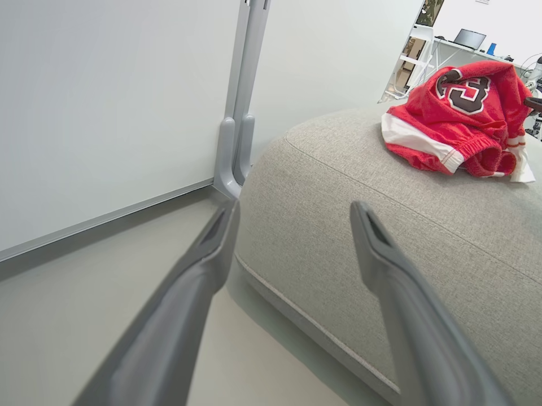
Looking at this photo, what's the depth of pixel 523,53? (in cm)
The camera is 284.9 cm from pixel 523,53.
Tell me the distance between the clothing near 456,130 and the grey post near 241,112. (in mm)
Around 470 mm.
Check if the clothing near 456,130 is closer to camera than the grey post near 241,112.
Yes
